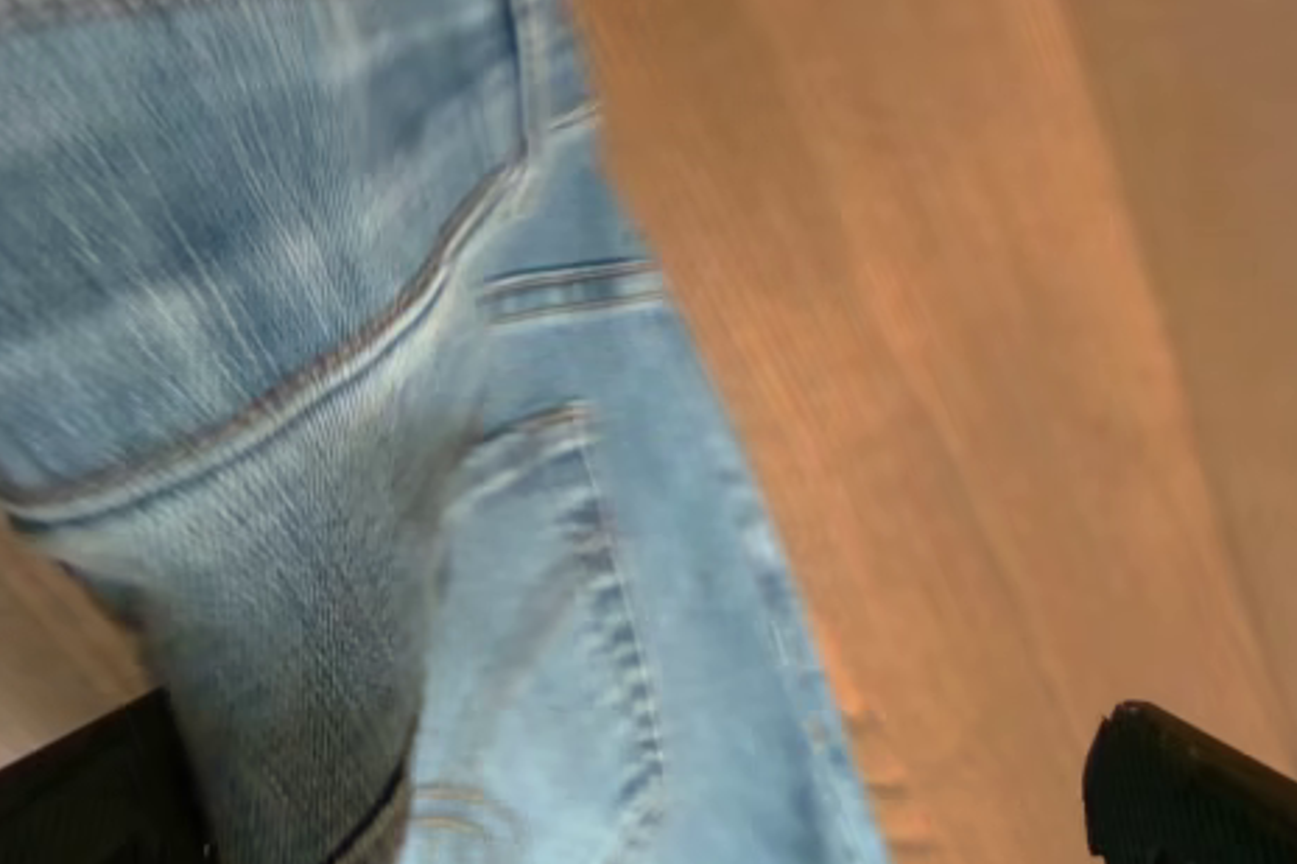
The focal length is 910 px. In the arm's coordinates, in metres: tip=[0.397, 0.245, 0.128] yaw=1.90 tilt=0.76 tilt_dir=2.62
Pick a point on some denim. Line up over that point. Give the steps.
Denim: pixel (68, 174)
Where the gripper would land: (309, 565)
Offset right in the image ≈ -0.048 m
Offset up in the image ≈ 0.079 m
Image right, in the arm's axes = (cos(yaw), sin(yaw)) = (cos(1.90), sin(1.90)) = (-0.323, 0.946)
Image up, in the arm's axes = (-sin(yaw), cos(yaw)) = (-0.946, -0.323)
Move = offset right × image right + offset up × image up = -0.048 × (-0.323, 0.946) + 0.079 × (-0.946, -0.323) = (-0.059, -0.071) m
Goal = tip + move = (0.397, 0.245) + (-0.059, -0.071) = (0.338, 0.174) m
Length of the move = √((-0.059)² + (-0.071)²) = 0.092 m
Lined up to begin with (within 0.02 m)? 0.092 ≥ 0.02, so no
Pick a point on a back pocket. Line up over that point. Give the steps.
Back pocket: pixel (540, 733)
Where the gripper would land: (309, 565)
Offset right in the image ≈ 0.058 m
Offset up in the image ≈ -0.048 m
Image right, in the arm's axes = (cos(yaw), sin(yaw)) = (cos(1.90), sin(1.90)) = (-0.323, 0.946)
Image up, in the arm's axes = (-sin(yaw), cos(yaw)) = (-0.946, -0.323)
Move = offset right × image right + offset up × image up = 0.058 × (-0.323, 0.946) + (-0.048) × (-0.946, -0.323) = (0.027, 0.070) m
Goal = tip + move = (0.397, 0.245) + (0.027, 0.070) = (0.424, 0.315) m
Length of the move = √(0.027² + 0.070²) = 0.075 m
Lined up to begin with (within 0.02 m)? 0.075 ≥ 0.02, so no
